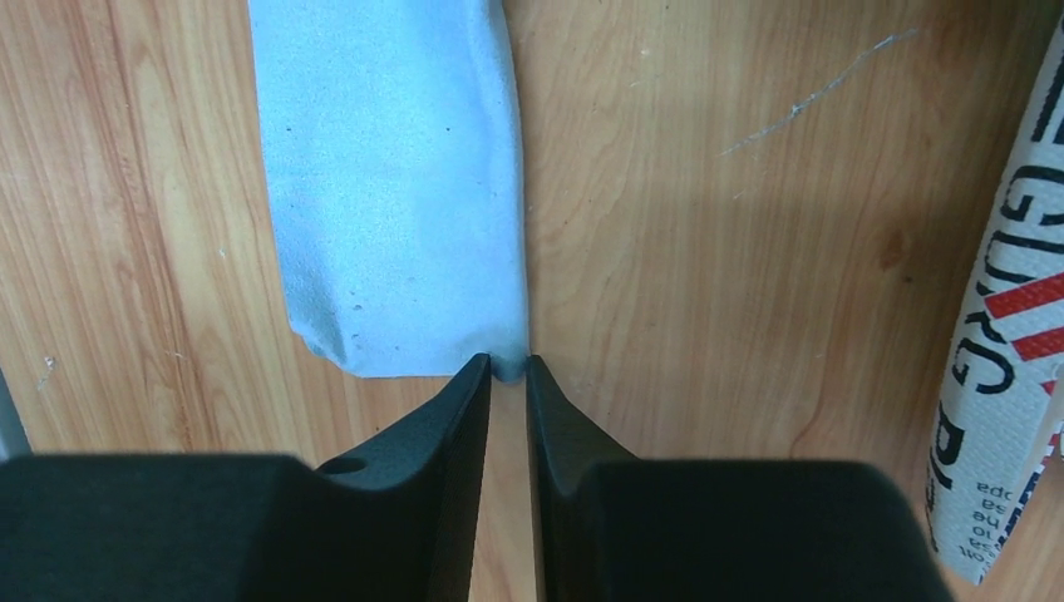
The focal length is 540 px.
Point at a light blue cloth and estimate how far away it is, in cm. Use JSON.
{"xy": [389, 124], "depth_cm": 13.1}
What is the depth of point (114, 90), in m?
0.137
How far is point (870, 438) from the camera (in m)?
0.148
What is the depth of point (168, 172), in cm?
14.3
